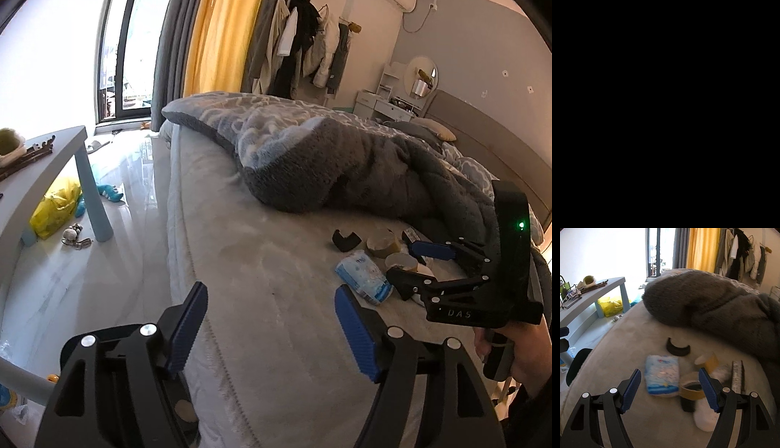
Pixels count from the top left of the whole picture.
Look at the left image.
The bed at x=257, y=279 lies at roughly 225 mm from the camera.
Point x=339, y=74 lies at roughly 1581 mm from the camera.
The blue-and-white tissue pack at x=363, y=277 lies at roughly 240 mm from the camera.
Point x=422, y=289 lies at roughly 157 mm from the camera.
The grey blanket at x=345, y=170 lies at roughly 304 mm from the camera.
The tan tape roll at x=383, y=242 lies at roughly 299 mm from the camera.
